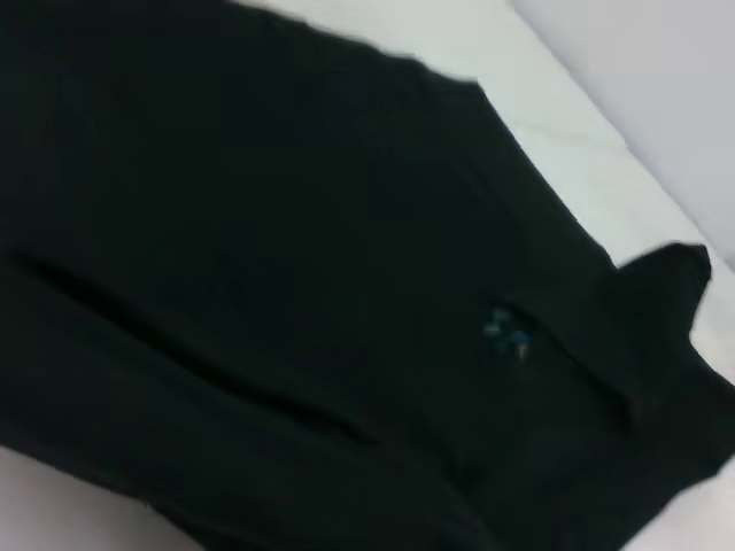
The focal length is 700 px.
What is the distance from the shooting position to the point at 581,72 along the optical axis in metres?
1.029

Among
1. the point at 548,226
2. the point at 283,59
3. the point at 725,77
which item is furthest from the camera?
the point at 725,77

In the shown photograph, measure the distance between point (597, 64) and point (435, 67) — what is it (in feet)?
1.449

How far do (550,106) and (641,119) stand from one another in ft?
0.640

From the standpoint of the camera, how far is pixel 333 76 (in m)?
0.510

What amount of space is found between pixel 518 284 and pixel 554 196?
179 mm

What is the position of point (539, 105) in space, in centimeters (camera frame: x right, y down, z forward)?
(21.1, -20.6, 82.7)

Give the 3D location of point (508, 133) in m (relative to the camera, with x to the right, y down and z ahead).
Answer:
(0.141, -0.139, 0.666)

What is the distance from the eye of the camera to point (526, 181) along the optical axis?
606mm

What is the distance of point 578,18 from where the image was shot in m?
1.027

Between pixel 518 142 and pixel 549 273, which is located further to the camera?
pixel 518 142

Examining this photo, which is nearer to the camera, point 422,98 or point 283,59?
point 283,59

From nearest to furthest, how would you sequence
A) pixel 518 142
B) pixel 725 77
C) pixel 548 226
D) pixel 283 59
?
pixel 283 59, pixel 548 226, pixel 518 142, pixel 725 77

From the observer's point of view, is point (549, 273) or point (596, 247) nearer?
point (549, 273)

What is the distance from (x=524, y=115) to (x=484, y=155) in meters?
0.208

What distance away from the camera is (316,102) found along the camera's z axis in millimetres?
470

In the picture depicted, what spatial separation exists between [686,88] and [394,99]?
56.7 cm

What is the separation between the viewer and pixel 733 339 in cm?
71.5

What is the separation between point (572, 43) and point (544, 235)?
23.66 inches

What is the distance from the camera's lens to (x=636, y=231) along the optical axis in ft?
2.464

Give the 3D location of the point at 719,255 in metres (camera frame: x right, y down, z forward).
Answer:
(0.464, -0.032, 0.912)

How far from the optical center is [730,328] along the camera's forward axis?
0.733 m

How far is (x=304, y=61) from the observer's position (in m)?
0.498
